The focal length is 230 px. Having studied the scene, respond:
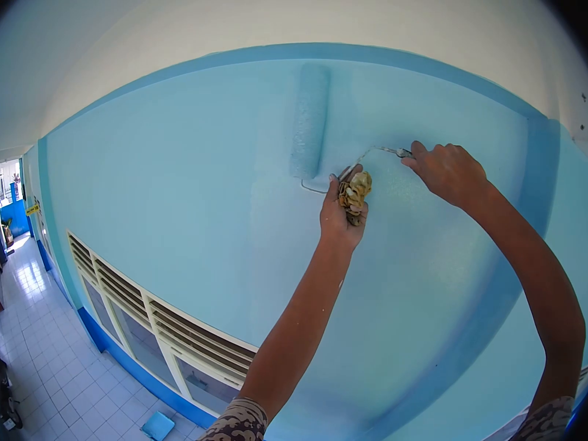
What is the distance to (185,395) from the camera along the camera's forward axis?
123.1cm

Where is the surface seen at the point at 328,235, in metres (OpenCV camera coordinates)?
(0.054, 0.024, 0.347)

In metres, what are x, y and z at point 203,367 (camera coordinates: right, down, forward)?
(-0.458, 0.765, 0.925)

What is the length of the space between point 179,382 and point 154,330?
22.73 inches

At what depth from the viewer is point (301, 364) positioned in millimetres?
289

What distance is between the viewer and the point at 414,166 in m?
0.31

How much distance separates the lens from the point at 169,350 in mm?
995

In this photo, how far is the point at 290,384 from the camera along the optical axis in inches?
10.94

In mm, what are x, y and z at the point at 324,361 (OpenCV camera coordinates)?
(105, 447, 614)

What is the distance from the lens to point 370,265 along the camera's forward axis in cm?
51.4

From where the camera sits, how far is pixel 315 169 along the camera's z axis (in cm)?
43.8

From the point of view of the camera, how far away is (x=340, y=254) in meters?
0.34

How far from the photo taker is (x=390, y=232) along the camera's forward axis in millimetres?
477

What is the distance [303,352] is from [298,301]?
0.08 meters

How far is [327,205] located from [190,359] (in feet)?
3.69
